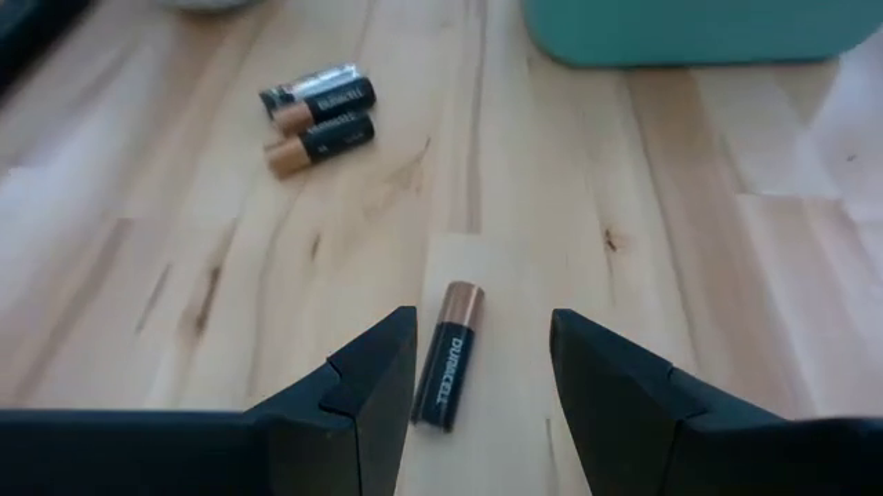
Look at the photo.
- Is the teal bin at x=589, y=32 on the left or right of the gripper as seen in the photo?
- Compared with the jaws, the teal bin at x=589, y=32 is off to the right.
- How far should I advance the hand so its fingertips are level with the teal bin at x=589, y=32 (inches)?
- The teal bin at x=589, y=32 lies ahead of the gripper tips, along the gripper axis, by 5.6 inches.
- In the wrist image, what vertical offset does the teal bin at x=589, y=32 have from the end effector's pointing axis (inches)?
- On the wrist cam picture, the teal bin at x=589, y=32 is away from where the fingers aim, vertically, by 3.2 inches up.
